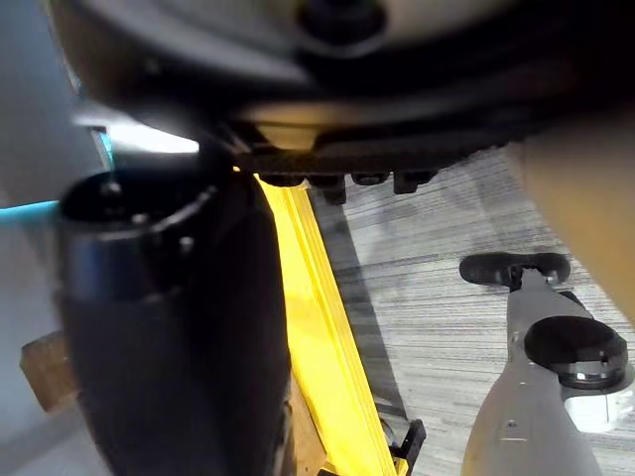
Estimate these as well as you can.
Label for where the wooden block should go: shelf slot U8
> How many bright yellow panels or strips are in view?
Just one
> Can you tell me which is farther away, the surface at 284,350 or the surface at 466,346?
surface at 466,346
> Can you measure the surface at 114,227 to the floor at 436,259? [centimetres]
72.0
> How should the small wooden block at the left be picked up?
Grip it gently by two opposite sides and lift it straight up.
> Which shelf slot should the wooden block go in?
The wooden block should go in shelf slot U8.
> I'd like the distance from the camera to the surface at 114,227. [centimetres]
5.4
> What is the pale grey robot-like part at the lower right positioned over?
The grey streaked floor
